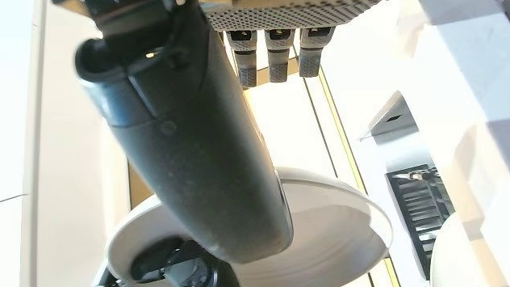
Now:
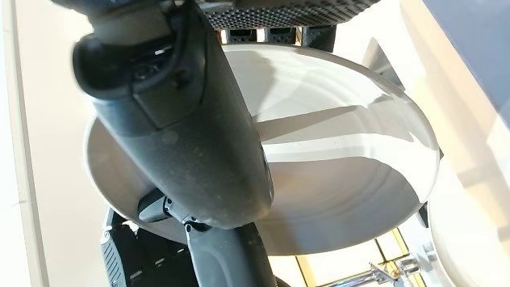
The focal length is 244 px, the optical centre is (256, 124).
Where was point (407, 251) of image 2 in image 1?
out of view
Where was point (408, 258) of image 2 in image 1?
out of view
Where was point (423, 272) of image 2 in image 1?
out of view
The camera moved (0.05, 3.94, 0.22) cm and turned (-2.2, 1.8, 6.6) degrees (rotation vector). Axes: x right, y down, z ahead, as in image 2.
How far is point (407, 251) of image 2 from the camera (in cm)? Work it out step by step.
Same point in image 1: out of view, so can't triangulate
Estimated depth ≈ 56.5 cm
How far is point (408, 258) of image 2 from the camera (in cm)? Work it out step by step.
Same point in image 1: out of view, so can't triangulate
Estimated depth ≈ 56.2 cm
